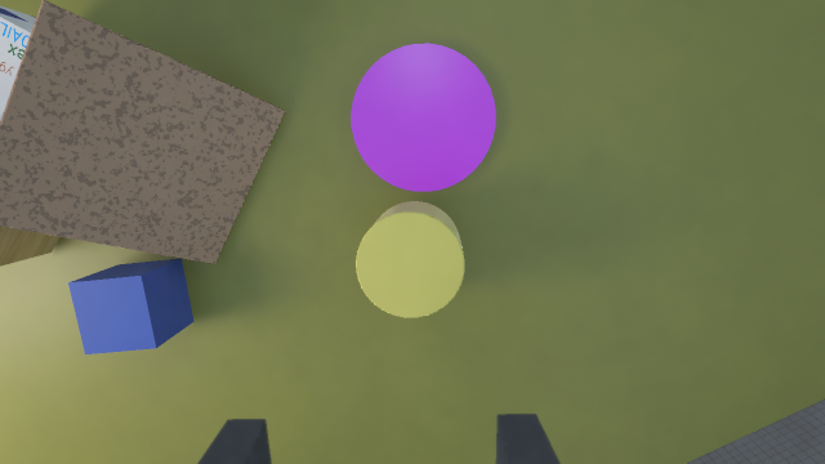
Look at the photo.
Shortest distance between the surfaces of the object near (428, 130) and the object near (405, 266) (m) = 0.006
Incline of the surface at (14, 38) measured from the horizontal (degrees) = 0
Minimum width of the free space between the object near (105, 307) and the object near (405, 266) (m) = 0.127
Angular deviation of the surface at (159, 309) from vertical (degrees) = 0
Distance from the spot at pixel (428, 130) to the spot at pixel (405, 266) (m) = 0.089
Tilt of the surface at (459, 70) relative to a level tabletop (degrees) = 0
